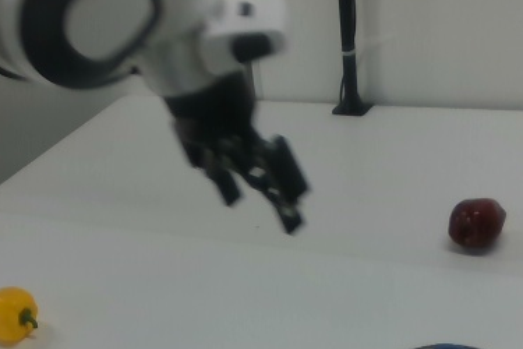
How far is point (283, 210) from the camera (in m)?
0.76
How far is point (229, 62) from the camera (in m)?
0.67
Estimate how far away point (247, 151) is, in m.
0.73
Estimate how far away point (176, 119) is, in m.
0.72
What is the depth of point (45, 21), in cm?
56.8
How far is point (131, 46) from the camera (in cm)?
61.0
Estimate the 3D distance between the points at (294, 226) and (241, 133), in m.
0.10
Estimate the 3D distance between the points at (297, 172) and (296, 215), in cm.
5.2
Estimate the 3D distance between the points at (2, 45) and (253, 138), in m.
0.23
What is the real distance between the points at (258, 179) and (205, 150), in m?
0.06
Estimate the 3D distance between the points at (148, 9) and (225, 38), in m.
0.07
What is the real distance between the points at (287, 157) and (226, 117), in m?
0.06
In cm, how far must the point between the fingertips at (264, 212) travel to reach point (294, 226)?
5.8
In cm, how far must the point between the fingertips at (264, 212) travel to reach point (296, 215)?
5.9
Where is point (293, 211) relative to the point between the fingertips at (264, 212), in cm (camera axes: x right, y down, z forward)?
2.4, 0.4, -5.7
